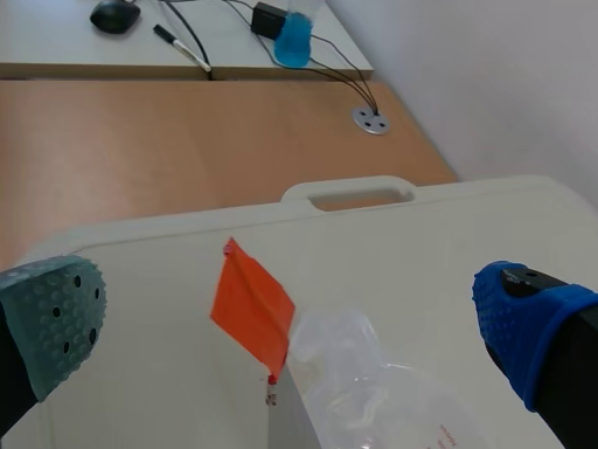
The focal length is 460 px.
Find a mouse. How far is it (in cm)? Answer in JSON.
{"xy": [112, 15], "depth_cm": 74.5}
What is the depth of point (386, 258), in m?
0.37
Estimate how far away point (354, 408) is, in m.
0.23
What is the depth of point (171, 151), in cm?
66.9
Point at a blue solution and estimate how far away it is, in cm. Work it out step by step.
Position in the image: (294, 40)
Opposite edges: (277, 38), (310, 41)
Span in pixels = sqrt((310 - 277)^2 + (41 - 38)^2) = 33 px
Physical span: about 6.1 cm
Distance from the camera = focal length * physical span / span in pixels = 460 * 6.1 / 33 = 85.0 cm
